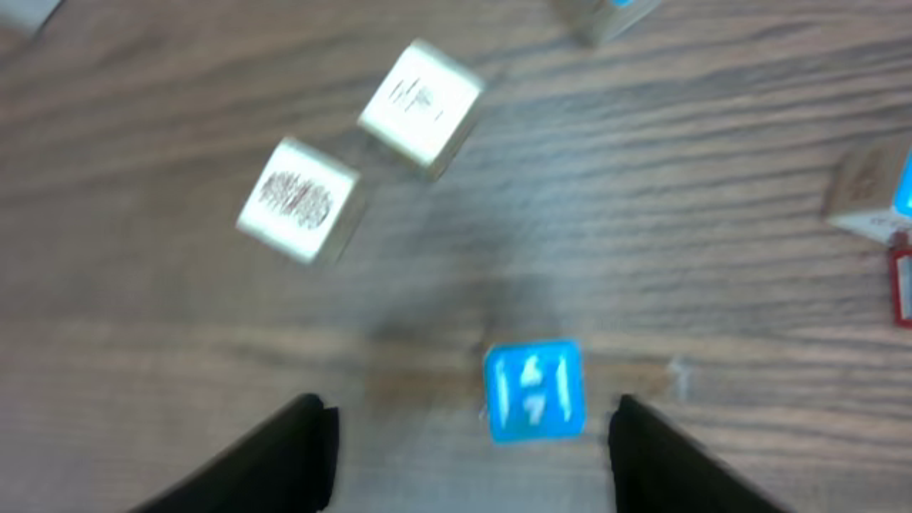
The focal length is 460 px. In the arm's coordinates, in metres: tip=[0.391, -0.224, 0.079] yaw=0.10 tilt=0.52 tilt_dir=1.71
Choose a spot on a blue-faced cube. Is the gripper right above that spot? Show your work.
Blue-faced cube: pixel (533, 371)
Where the gripper would land: (458, 359)
Offset right in the image ≈ 0.024 m
Offset up in the image ≈ 0.002 m
Image right, in the arm's axes = (cos(yaw), sin(yaw)) = (cos(0.10), sin(0.10)) = (0.995, 0.100)
Image up, in the arm's axes = (-sin(yaw), cos(yaw)) = (-0.100, 0.995)
Move = offset right · image right + offset up · image up = 0.024 · (0.995, 0.100) + 0.002 · (-0.100, 0.995) = (0.024, 0.004) m
New position = tip + move = (0.391, -0.224) + (0.024, 0.004) = (0.415, -0.220) m
Length of the move = √(0.024² + 0.004²) = 0.024 m
Lined up (within 0.02 m)? 0.024 ≥ 0.02, so no
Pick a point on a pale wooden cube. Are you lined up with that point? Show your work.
Pale wooden cube: pixel (302, 211)
Where the gripper would land: (458, 359)
Offset right in the image ≈ -0.051 m
Offset up in the image ≈ 0.052 m
Image right, in the arm's axes = (cos(yaw), sin(yaw)) = (cos(0.10), sin(0.10)) = (0.995, 0.100)
Image up, in the arm's axes = (-sin(yaw), cos(yaw)) = (-0.100, 0.995)
Move = offset right · image right + offset up · image up = -0.051 · (0.995, 0.100) + 0.052 · (-0.100, 0.995) = (-0.056, 0.047) m
New position = tip + move = (0.391, -0.224) + (-0.056, 0.047) = (0.335, -0.177) m
Length of the move = √((-0.056)² + 0.047²) = 0.073 m
Lined up (within 0.02 m)? 0.073 ≥ 0.02, so no
